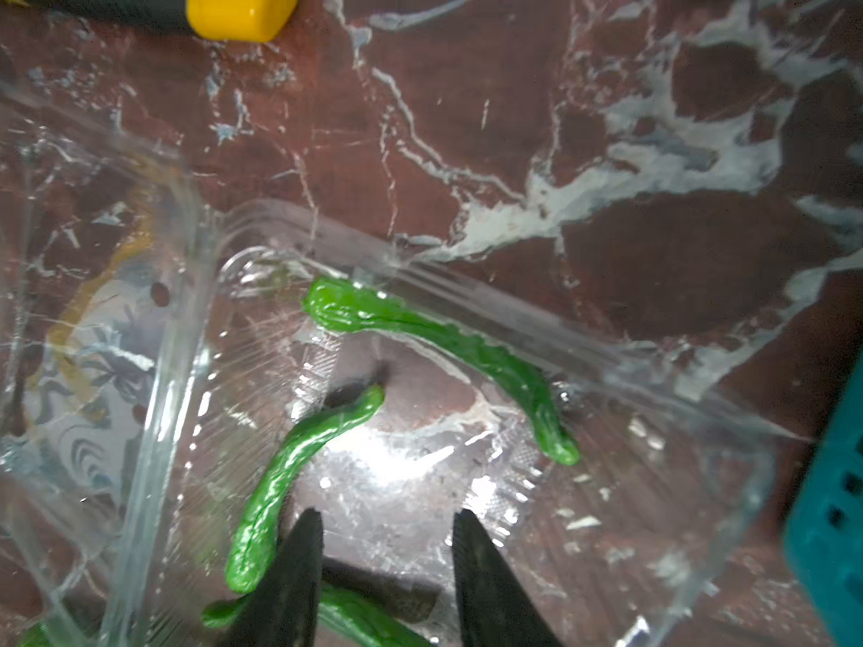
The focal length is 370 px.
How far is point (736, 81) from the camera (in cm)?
10.7
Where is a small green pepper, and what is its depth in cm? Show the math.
Pixel: (251, 554)
Opposite edges: (226, 576), (343, 407)
Size in pixels = √((343 − 226)² + (576 − 407)²) = 206 px
True size ≈ 8.3 cm
Distance = focal length × true size ÷ size in pixels = 370 × 8.3 ÷ 206 = 14.9 cm
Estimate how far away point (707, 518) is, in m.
0.132
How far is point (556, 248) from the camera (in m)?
0.124
